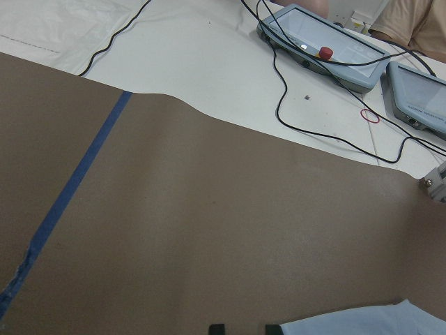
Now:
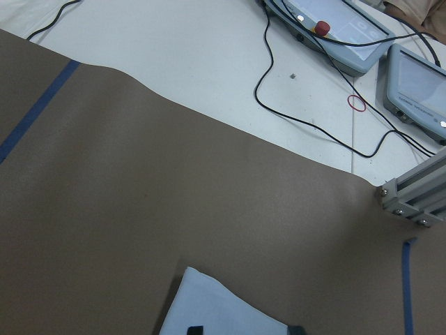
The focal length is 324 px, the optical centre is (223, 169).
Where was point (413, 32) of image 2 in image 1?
[404, 51]
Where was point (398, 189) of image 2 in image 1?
[442, 177]
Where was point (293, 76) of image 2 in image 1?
[307, 97]
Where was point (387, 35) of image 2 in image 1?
[383, 55]
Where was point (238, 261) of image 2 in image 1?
[313, 256]
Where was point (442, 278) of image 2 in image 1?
out of view
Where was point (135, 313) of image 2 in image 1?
[231, 311]
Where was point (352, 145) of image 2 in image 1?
[376, 153]
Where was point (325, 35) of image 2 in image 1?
[330, 59]
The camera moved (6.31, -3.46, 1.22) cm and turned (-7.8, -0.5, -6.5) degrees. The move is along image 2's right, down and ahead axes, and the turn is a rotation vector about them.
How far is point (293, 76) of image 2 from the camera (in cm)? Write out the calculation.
In image 1: (307, 97)
Lens distortion: small
Without the rotation = (307, 97) rotated by (7.8, 0.5, 6.5) degrees = (324, 60)
Shift in x = 324 - 293 = 31 px
Pixels from centre = 324 - 223 = 101 px
Depth = (focal length × move right - pixels from centre × move ahead) / shift = (324 × 6.31 - 101 × 1.22) / 31 = (2044.44 - 123.22) / 31 = 1921.22 / 31 = 62.0 cm
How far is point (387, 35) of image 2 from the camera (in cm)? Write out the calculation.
In image 1: (383, 55)
Lens distortion: small
Without the rotation = (383, 55) rotated by (7.8, 0.5, 6.5) degrees = (411, 23)
Shift in x = 411 - 387 = 24 px
Pixels from centre = 411 - 223 = 188 px
Depth = (focal length × move right - pixels from centre × move ahead) / shift = (324 × 6.31 - 188 × 1.22) / 24 = (2044.44 - 229.36) / 24 = 1815.08 / 24 = 75.6 cm
